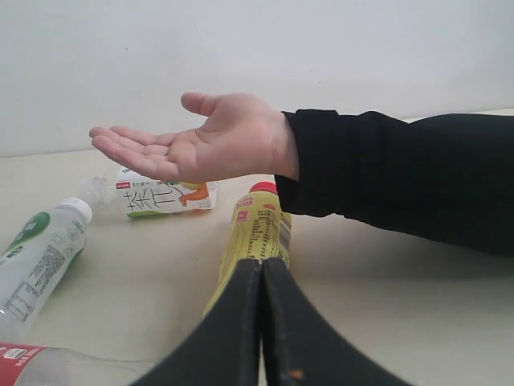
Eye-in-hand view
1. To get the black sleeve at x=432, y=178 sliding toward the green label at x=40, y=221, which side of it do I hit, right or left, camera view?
right
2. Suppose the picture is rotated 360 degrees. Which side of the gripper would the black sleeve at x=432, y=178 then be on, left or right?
right
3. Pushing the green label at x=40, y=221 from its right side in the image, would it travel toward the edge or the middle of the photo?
the edge
